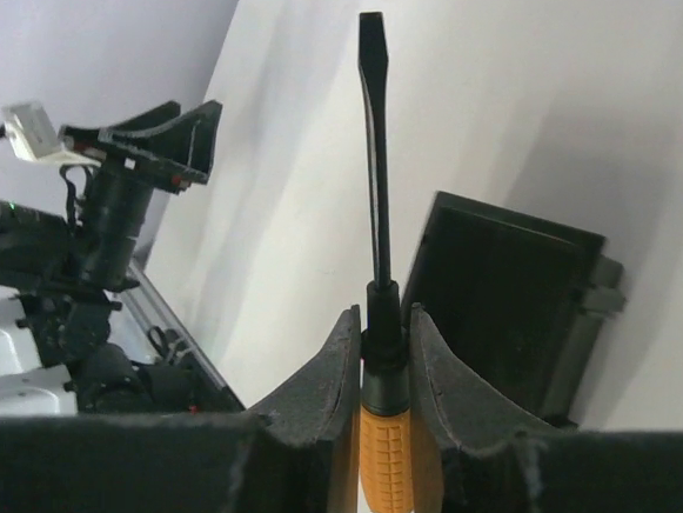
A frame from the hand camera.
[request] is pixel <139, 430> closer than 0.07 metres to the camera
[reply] Yes
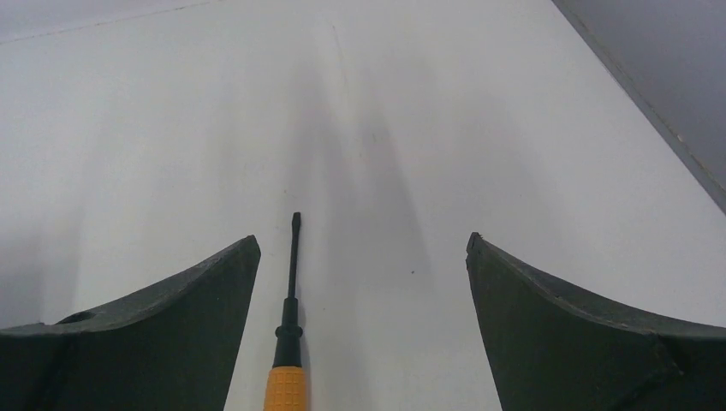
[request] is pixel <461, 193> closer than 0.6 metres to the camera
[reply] Yes
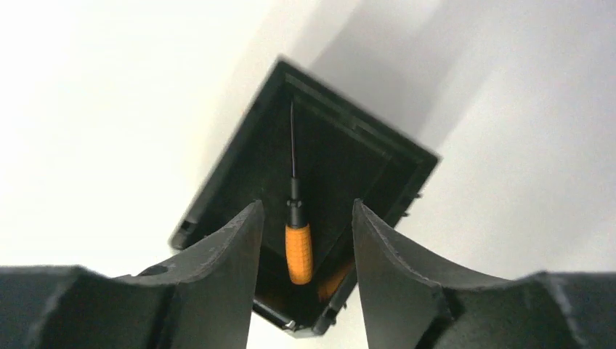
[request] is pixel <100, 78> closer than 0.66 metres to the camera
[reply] Yes
